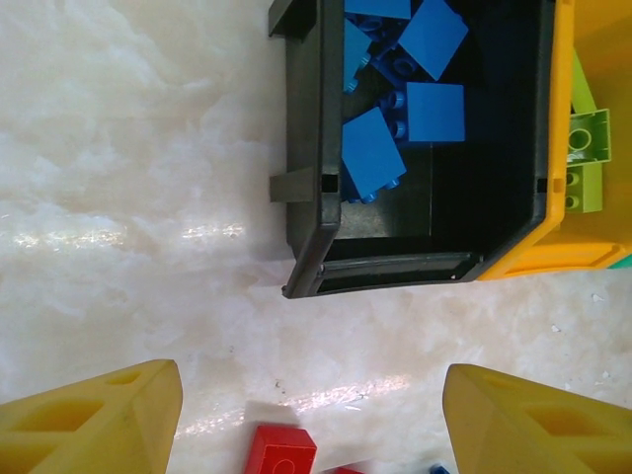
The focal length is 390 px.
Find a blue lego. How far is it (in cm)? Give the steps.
Location: (373, 167)
Opposite edges: (347, 123), (377, 190)
Size in pixels = √((377 - 347)² + (190 - 123)²) = 73 px
True size ≈ 3.8 cm
Distance = focal length · true size / size in pixels = 390 · 3.8 / 73 = 20.3 cm
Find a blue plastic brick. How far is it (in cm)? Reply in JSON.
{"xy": [435, 32], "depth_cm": 21.0}
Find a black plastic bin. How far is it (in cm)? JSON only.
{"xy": [470, 197], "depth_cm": 22.5}
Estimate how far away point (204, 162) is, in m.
0.21
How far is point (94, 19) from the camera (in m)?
0.18
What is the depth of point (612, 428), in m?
0.06
